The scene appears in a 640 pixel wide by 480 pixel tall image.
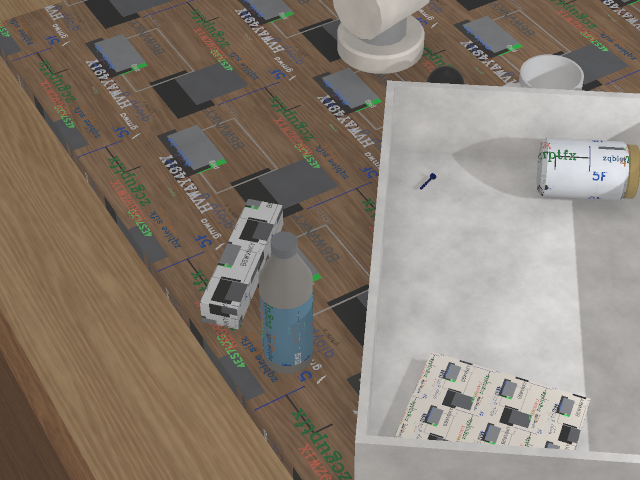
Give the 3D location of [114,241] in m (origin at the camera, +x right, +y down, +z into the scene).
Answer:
(-0.480, 0.004, 2.943)

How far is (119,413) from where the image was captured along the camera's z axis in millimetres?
2593

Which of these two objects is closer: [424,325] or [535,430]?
[535,430]

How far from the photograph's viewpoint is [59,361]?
2.69m

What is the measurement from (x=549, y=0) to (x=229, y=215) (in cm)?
70.3

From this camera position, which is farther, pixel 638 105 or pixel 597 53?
pixel 597 53

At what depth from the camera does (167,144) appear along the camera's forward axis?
180.7 cm

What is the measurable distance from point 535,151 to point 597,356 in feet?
1.18

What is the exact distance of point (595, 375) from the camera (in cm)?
150.2

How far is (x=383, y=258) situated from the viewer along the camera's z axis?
1.64 metres

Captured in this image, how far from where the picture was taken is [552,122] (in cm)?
172.6

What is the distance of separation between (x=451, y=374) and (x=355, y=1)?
0.64 metres

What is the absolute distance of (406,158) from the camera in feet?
5.83

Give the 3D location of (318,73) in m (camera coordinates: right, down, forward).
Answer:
(-0.002, -0.254, 1.920)

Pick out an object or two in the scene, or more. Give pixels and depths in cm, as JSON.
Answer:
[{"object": "box", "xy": [241, 264], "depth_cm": 158.6}, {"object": "jar", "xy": [588, 169], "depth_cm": 166.1}]

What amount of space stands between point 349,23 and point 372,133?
0.618ft

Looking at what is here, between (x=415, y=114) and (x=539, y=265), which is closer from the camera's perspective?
(x=539, y=265)

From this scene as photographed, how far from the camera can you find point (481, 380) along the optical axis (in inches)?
58.29
